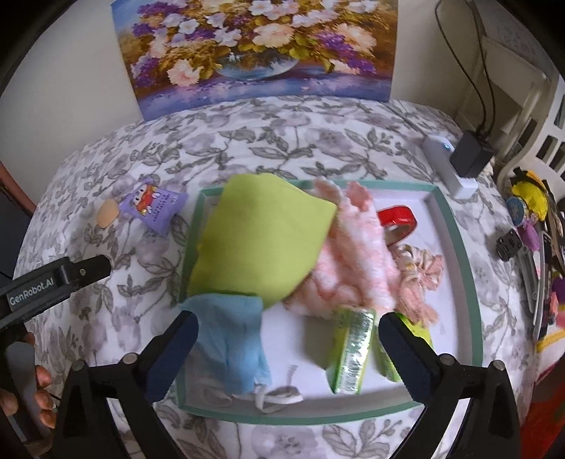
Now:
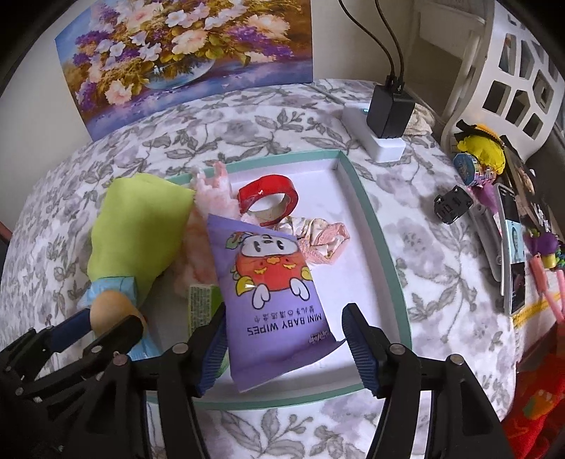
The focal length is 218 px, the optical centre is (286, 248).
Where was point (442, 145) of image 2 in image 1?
[498, 186]
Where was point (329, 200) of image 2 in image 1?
[425, 230]
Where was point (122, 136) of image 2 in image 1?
[184, 120]
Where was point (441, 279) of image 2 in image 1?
[496, 307]
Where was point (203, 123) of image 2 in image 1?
[290, 125]
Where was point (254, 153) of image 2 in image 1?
[354, 169]
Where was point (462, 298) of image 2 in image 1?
[507, 324]
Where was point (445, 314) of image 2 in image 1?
[496, 336]
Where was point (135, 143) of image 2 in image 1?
[206, 131]
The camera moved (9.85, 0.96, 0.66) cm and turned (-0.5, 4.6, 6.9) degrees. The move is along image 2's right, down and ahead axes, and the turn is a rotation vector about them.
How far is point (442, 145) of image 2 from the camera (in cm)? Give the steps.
Same point in image 1: (498, 186)
Lens distortion: too large to triangulate
Depth by eye ≈ 27.9 cm
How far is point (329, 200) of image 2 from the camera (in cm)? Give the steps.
Same point in image 1: (425, 230)
Lens distortion: too large to triangulate
Depth by eye ≈ 22.9 cm
